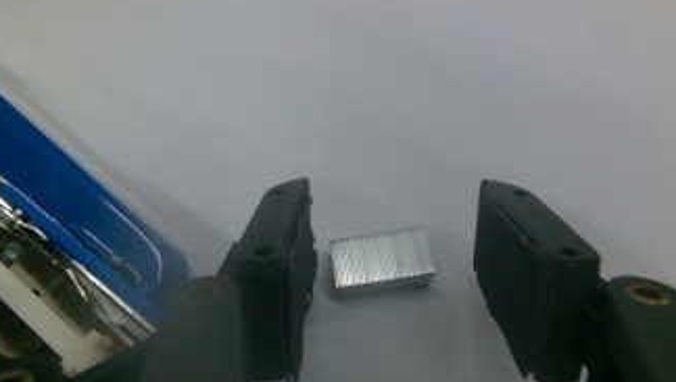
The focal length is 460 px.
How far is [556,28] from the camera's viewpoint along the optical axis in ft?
0.520

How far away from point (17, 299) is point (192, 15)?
0.117 meters

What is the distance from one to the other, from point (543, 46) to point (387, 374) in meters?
0.121

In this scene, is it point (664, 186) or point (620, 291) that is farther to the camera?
point (664, 186)

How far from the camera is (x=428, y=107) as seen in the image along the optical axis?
0.466 feet

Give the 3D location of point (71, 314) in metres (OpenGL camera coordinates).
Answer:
(-0.045, -0.021, -0.079)

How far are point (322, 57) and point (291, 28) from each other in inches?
0.72

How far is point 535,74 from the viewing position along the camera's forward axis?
148 mm

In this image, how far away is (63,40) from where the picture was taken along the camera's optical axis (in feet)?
0.519

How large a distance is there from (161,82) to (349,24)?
0.219ft

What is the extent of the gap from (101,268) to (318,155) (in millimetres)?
67

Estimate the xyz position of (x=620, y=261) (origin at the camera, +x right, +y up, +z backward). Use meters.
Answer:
(0.075, -0.019, -0.117)

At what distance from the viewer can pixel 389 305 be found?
4.43 inches

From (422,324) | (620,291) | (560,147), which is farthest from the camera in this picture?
(560,147)

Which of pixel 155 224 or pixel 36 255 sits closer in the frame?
pixel 36 255

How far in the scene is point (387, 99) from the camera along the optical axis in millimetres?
144

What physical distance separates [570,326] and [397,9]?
130 millimetres

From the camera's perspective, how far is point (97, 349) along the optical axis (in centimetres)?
7.4

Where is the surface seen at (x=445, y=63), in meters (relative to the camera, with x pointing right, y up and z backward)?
(0.036, 0.043, -0.151)

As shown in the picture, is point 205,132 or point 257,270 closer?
point 257,270

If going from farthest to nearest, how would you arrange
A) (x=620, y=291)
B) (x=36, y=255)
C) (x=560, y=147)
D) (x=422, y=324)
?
1. (x=560, y=147)
2. (x=422, y=324)
3. (x=36, y=255)
4. (x=620, y=291)

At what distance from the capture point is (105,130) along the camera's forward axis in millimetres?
140

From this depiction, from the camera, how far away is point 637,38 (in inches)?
6.13
